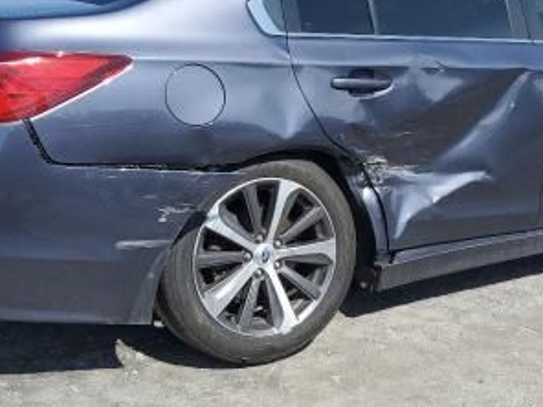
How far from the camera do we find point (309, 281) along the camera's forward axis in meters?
4.07

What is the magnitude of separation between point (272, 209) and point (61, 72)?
91 cm

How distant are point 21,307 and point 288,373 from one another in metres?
0.99

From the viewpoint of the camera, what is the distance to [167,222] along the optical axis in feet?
12.1

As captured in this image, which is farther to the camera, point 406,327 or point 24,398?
point 406,327

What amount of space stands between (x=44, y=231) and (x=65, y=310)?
0.94ft

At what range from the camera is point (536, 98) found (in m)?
4.47

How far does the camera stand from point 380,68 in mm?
4065

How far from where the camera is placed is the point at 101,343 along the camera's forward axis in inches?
165

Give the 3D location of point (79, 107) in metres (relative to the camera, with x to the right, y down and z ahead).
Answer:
(-0.61, -0.31, 3.51)

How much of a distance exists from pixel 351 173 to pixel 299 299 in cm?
51

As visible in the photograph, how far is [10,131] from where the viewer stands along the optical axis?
3467mm

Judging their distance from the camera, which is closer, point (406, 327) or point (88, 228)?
point (88, 228)

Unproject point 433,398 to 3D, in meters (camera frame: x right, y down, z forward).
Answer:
(0.57, 0.68, 3.80)

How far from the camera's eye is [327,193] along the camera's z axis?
4.00m

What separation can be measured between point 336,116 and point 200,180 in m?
0.58

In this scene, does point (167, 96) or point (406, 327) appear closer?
point (167, 96)

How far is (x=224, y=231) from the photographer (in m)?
3.85

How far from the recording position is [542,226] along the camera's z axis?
15.3ft

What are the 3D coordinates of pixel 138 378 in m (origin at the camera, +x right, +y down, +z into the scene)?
(-0.46, 0.61, 3.92)

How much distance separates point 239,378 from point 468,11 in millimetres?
1744
